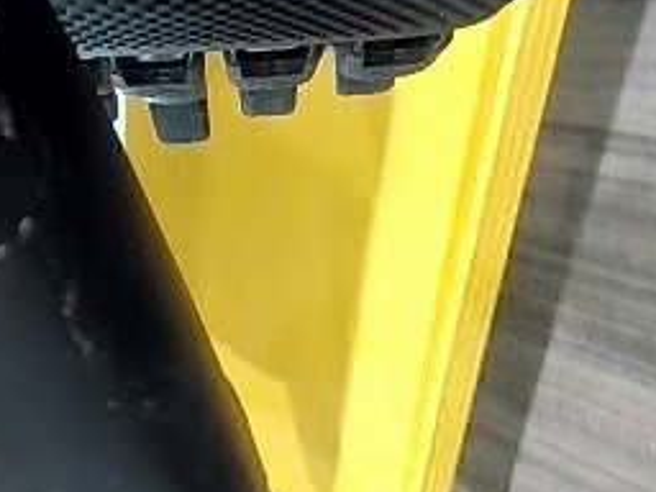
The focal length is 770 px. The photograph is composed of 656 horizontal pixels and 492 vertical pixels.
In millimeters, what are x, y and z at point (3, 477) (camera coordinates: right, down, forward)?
(-27, 20, 61)

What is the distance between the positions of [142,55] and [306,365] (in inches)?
22.87

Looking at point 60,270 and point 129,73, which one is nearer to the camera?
point 60,270

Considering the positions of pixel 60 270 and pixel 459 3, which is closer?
pixel 60 270

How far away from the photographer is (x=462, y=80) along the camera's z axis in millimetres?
530

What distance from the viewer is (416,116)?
1.822ft

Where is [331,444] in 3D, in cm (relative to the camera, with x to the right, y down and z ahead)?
(0.2, 16.8, 65.3)

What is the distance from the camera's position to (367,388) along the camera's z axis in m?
0.614

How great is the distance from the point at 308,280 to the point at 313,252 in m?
0.025

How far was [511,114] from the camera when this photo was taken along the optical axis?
0.532 metres

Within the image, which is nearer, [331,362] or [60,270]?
[60,270]

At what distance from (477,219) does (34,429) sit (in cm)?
49.9

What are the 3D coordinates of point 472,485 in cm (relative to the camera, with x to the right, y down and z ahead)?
(14.2, 24.1, 79.6)

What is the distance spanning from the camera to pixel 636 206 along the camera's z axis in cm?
65.6

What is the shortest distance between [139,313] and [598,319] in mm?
666

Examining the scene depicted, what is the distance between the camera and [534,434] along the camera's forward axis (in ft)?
2.428

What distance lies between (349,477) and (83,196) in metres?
0.617

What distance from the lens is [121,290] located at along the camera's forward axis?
62mm

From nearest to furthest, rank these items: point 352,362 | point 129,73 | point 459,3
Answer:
point 459,3, point 129,73, point 352,362

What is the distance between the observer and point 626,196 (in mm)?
660

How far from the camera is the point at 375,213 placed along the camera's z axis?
58.8 centimetres

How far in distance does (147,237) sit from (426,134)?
496 millimetres

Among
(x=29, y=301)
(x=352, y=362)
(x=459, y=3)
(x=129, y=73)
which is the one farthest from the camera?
(x=352, y=362)
